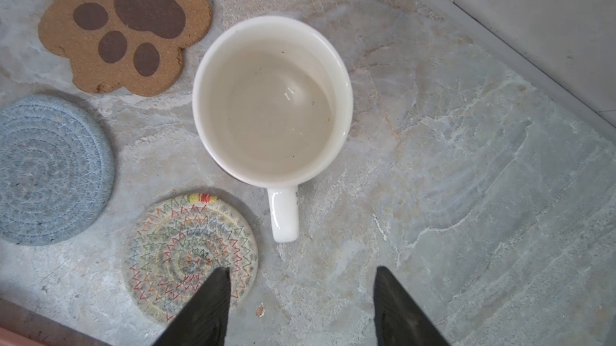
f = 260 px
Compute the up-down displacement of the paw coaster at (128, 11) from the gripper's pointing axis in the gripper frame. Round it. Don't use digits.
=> Eight centimetres up.
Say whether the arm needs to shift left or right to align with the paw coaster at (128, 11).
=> Left.
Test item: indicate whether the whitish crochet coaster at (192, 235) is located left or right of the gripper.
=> Left.
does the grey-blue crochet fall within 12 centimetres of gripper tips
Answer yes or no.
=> No.
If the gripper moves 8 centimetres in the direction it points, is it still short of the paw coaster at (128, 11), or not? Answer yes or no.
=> Yes.
